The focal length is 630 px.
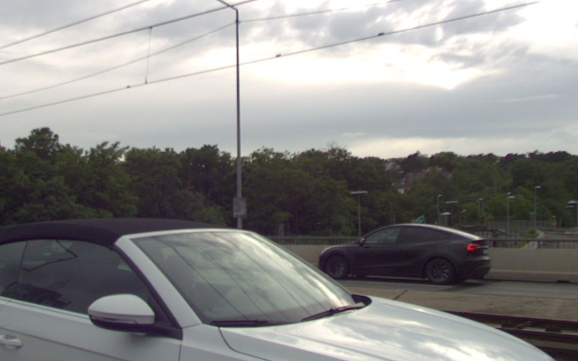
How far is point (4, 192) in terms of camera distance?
180ft

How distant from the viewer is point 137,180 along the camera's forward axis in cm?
6596

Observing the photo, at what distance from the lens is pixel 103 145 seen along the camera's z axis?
64.0 metres

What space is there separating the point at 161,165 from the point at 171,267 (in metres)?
68.1

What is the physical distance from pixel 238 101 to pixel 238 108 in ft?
1.09

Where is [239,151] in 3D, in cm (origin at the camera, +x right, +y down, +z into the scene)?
(-215, -120, 2697)

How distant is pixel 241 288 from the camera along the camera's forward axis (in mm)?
4157

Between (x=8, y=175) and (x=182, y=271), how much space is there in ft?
191

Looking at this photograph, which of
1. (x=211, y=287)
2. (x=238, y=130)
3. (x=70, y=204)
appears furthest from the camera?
(x=70, y=204)

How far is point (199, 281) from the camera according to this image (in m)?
4.40

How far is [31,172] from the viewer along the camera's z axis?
57.8m

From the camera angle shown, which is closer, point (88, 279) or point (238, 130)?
point (88, 279)

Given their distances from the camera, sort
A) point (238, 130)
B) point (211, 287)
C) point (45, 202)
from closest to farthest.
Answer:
point (211, 287) < point (238, 130) < point (45, 202)

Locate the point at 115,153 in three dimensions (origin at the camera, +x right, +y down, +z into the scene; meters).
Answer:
(-18.85, -2.94, 66.63)

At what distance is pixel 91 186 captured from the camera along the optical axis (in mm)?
62207

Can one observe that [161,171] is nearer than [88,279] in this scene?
No

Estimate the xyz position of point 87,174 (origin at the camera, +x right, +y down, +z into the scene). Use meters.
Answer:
(-20.71, -0.66, 62.66)

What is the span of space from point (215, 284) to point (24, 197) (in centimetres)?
5780

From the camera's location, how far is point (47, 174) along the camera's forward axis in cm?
5799

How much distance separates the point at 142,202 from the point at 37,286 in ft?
223

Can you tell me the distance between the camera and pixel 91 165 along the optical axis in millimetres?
63051

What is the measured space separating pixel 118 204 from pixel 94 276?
6372cm

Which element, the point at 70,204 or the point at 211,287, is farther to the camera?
the point at 70,204
